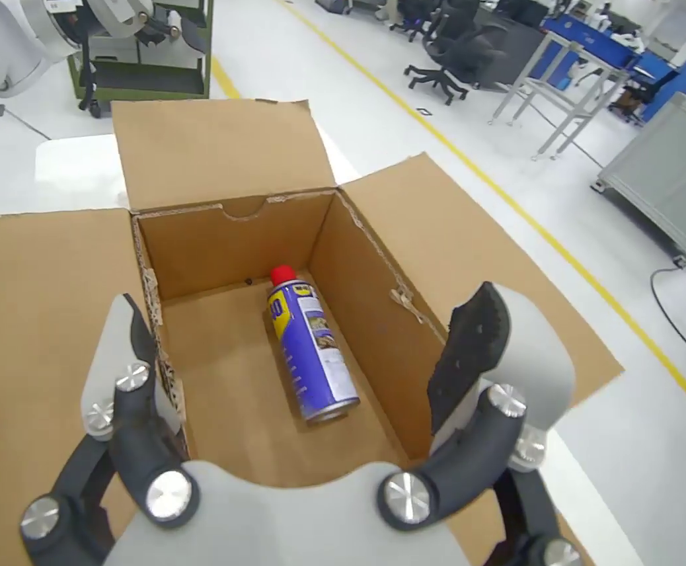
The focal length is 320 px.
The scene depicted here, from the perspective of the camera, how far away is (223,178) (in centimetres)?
31.5

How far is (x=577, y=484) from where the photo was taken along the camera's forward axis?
427 millimetres

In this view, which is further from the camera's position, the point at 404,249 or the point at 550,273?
the point at 550,273

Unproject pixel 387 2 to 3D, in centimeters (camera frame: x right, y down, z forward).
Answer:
(56.5, -348.1, 376.2)

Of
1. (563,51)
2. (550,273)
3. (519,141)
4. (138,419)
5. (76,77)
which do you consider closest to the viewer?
(138,419)

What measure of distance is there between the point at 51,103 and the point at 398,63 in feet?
9.898

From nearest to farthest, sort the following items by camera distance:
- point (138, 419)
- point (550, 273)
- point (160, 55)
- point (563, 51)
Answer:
point (138, 419)
point (160, 55)
point (550, 273)
point (563, 51)

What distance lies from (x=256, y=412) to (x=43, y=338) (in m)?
0.225

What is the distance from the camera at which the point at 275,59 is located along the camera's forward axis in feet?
7.967

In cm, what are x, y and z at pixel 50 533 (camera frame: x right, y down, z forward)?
(-6.1, 5.4, 5.5)

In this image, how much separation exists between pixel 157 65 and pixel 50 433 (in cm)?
197.3

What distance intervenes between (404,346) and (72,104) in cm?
202.6

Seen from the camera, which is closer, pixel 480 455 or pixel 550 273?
pixel 480 455

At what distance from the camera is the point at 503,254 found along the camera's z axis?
33.5 cm

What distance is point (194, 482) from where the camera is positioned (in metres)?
0.058

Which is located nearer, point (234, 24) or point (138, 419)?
point (138, 419)

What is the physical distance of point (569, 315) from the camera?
0.307 metres

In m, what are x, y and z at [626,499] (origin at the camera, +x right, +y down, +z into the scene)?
(1.043, 0.792, 1.163)

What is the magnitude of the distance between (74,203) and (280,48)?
2.899 m

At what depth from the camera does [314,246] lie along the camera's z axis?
44.7cm

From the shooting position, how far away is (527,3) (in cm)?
288.8

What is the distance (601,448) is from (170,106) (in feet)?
5.647

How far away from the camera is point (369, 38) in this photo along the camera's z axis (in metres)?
3.411
